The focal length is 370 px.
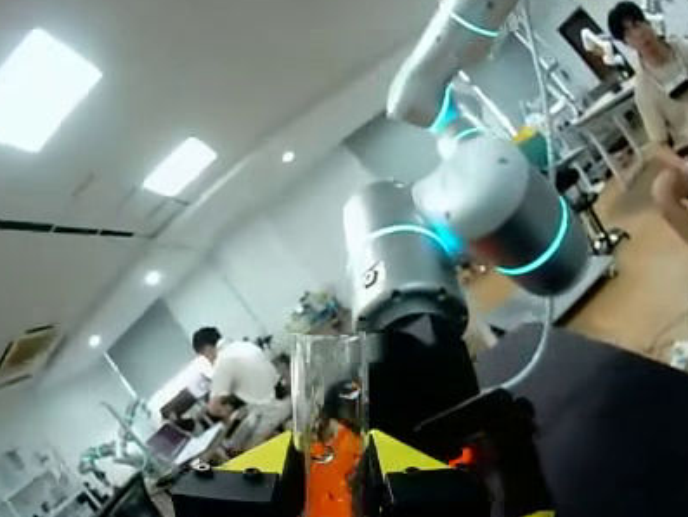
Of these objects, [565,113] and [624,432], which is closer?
[624,432]

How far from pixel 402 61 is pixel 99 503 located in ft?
22.203

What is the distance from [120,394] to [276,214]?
406.9 centimetres

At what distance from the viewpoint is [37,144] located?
4.546 feet

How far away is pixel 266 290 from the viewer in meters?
5.261

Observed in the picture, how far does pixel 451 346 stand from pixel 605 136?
16.408 ft

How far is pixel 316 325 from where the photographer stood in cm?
397.9

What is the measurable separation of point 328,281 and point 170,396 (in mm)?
3179

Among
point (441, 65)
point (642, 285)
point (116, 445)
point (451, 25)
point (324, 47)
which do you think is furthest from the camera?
point (324, 47)

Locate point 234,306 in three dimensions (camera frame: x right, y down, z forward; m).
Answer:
(-1.630, 0.698, 5.308)

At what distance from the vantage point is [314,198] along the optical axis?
17.579 feet

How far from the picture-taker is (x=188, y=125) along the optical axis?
2.580m

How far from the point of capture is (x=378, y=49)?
362.2 cm

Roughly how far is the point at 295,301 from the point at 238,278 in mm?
922

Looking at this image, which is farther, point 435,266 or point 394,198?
point 394,198

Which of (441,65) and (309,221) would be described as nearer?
(441,65)

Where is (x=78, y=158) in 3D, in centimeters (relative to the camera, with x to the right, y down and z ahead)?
(-167.3, -69.2, 185.1)

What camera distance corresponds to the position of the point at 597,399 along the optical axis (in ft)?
1.083

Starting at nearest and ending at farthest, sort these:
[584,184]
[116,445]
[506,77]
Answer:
[116,445] → [584,184] → [506,77]

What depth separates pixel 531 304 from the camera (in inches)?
86.97

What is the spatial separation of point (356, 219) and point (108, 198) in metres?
2.847

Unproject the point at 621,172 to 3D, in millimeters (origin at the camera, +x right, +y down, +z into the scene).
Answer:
(3113, -1058, 3212)

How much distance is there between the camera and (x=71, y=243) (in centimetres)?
246.8
